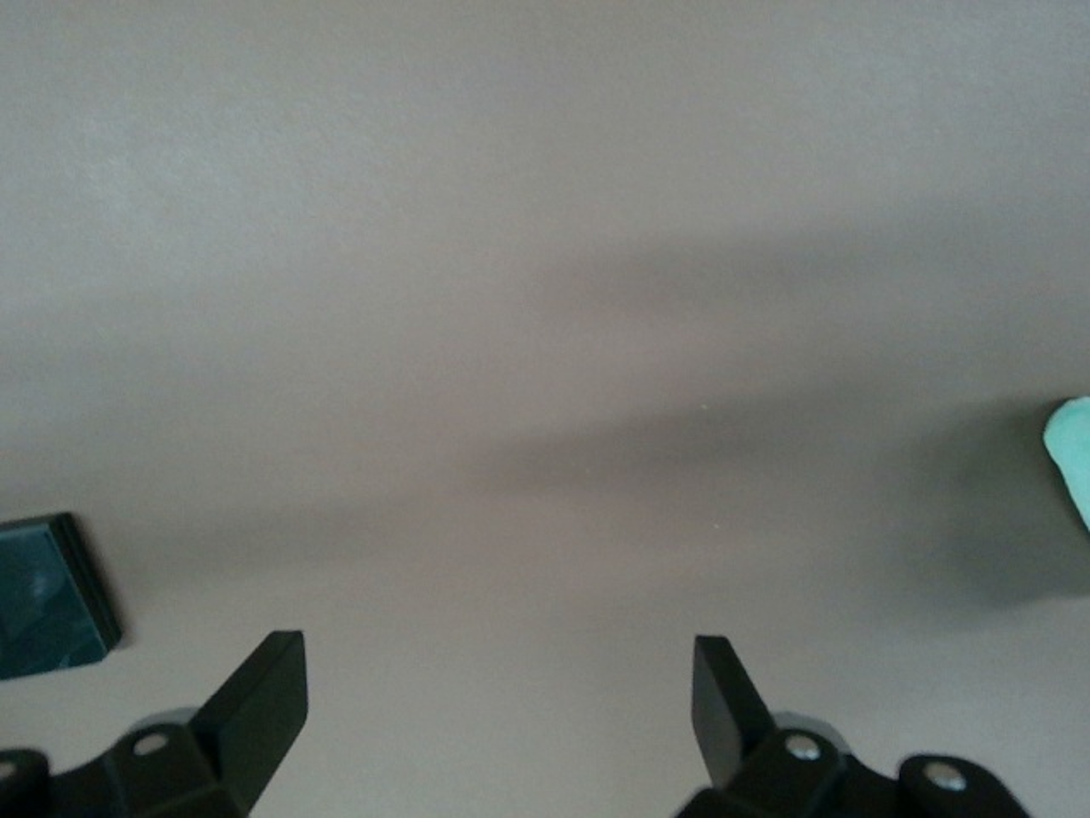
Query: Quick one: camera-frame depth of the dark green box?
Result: 34 centimetres
